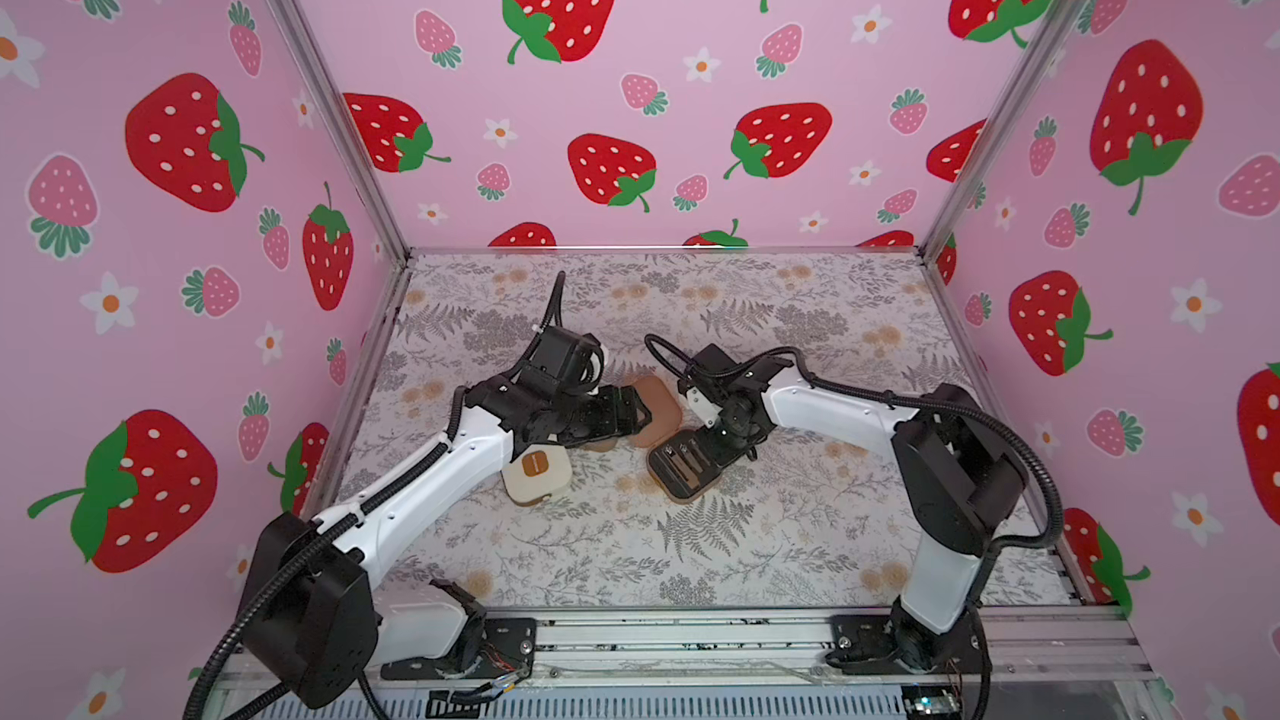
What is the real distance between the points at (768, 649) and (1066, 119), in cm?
93.9
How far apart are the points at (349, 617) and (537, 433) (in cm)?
23.4
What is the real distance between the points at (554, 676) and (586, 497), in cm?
24.2
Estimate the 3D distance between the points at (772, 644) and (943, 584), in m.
0.291
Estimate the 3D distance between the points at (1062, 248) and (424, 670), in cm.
112.3
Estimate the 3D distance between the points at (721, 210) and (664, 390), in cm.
43.9
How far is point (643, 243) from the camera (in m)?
1.252
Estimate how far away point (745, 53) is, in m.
0.937
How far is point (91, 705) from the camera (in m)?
0.561
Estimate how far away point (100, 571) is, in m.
0.569
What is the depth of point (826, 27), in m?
0.899
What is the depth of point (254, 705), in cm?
42.3
